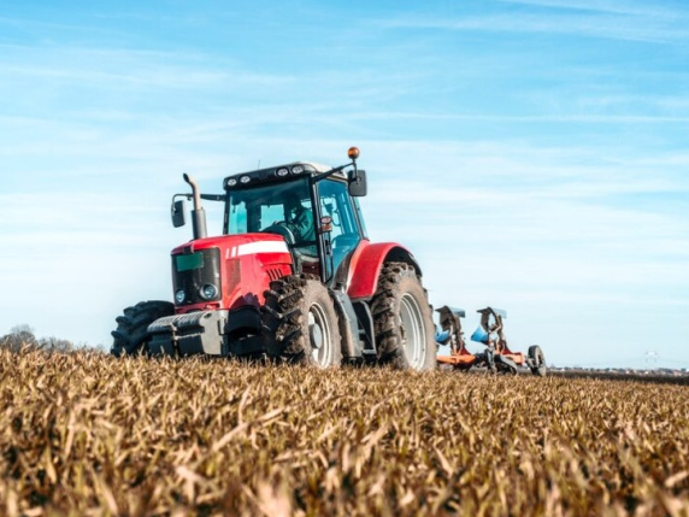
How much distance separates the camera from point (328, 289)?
9.41 metres

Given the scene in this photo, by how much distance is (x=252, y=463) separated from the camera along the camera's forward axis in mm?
2764

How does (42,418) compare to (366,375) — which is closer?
(42,418)

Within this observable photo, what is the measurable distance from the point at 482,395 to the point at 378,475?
3.93 m

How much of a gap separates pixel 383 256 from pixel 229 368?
4100mm

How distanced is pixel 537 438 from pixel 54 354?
3736 mm

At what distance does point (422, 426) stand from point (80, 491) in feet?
7.91

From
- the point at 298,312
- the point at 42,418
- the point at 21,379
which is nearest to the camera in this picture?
the point at 42,418

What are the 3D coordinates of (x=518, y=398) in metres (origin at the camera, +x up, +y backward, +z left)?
(-1.01, -6.26, -1.26)

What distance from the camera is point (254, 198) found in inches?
393

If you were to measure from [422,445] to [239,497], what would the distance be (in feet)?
4.40

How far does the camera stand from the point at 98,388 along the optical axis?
171 inches

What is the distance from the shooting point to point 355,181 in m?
9.55

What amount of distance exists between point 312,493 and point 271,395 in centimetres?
207

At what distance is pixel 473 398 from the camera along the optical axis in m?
5.81

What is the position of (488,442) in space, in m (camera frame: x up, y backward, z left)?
(-0.80, -3.75, -0.63)

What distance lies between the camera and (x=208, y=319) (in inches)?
331

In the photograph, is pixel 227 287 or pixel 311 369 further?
pixel 227 287

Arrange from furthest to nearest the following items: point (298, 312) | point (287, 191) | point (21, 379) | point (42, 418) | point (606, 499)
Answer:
point (287, 191) > point (298, 312) > point (21, 379) > point (42, 418) > point (606, 499)

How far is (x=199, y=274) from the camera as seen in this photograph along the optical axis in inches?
346

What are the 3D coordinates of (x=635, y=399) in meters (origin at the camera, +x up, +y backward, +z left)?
(-1.25, -7.68, -2.57)

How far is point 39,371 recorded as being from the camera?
491 cm

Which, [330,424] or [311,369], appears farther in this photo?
[311,369]
